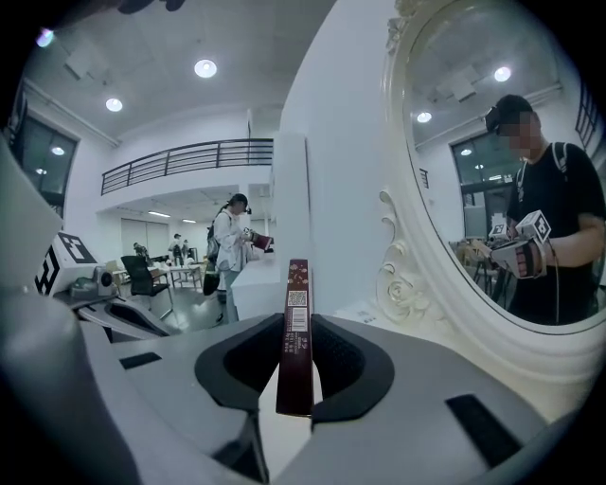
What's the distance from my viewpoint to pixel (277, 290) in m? About 1.009 m
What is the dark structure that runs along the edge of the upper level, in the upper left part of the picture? It is a railing with horizontal bars.
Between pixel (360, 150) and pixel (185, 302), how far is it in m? About 3.485 m
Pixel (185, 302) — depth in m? About 2.284 m
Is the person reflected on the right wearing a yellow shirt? No, the person reflected on the right is wearing a black shirt.
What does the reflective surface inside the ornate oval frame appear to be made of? Mirrored glass
